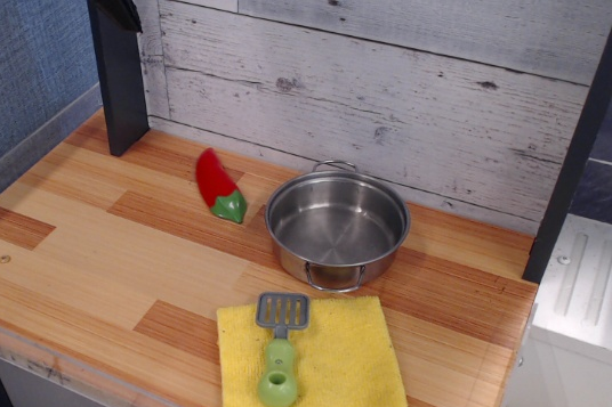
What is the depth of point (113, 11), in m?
0.391
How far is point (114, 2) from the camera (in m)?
0.386
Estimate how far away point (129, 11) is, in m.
0.396
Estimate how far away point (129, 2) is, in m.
0.411
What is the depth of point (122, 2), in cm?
38.8
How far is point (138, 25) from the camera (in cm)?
40.7
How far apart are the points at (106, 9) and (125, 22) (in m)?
0.015
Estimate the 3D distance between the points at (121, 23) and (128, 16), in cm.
0.6
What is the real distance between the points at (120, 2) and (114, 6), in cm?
0.4
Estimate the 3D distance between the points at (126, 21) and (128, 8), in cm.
0.9
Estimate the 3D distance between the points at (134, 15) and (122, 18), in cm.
0.9
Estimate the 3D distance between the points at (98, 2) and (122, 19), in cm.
2.0
